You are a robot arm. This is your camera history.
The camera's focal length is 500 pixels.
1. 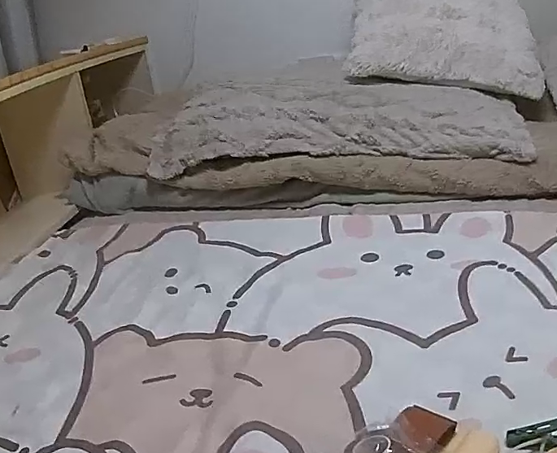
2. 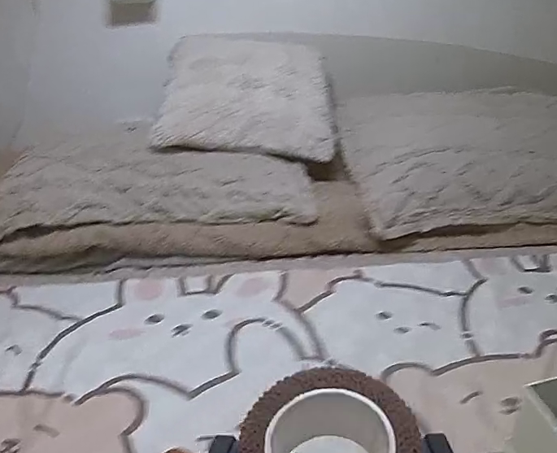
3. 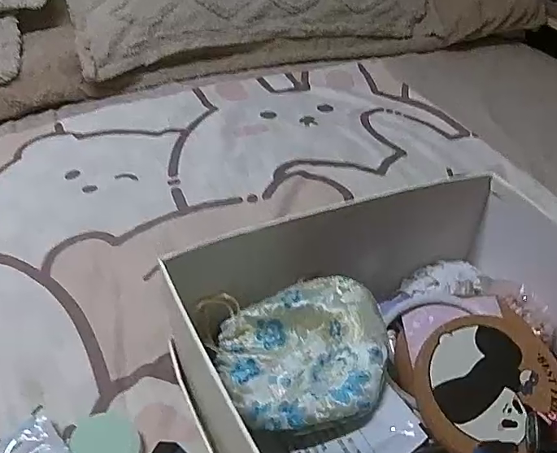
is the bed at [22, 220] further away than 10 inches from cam Yes
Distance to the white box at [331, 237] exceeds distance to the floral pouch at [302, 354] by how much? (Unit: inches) 2.6 inches
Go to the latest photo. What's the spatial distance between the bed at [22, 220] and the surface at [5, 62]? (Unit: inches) 13.9 inches
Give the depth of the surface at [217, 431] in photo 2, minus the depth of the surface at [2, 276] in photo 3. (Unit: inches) 3.6 inches
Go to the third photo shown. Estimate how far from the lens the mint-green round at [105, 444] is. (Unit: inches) 11.0 inches
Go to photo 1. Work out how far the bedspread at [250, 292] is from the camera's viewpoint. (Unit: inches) 24.0 inches
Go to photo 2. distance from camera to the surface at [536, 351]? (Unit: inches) 23.8 inches
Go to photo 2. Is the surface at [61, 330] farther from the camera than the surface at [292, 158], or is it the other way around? The surface at [292, 158]
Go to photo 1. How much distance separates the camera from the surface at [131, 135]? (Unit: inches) 36.1 inches
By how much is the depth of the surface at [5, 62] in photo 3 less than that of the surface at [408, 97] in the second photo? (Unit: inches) 19.8 inches
